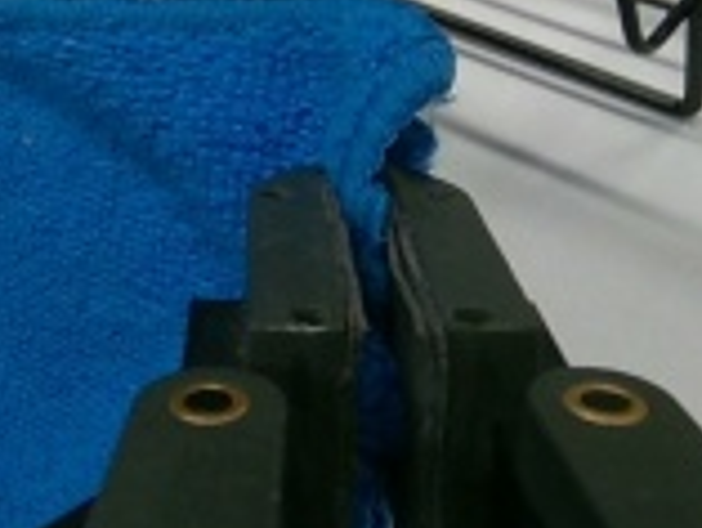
- The surface at column 695, row 91 and the cloth @ column 42, row 297: which is further from the camera?
= surface at column 695, row 91
- What is the true 3D distance from the surface at column 127, row 373 to the cloth @ column 42, row 297? Report lengths in centimetres.
= 2.1
- Which lies at a shorter distance from the camera: the surface at column 127, row 373 or the surface at column 538, row 154?
= surface at column 127, row 373
- What depth would a depth sensor at the camera report for the surface at column 257, row 225? Report lengths in centimetres.
= 9.3
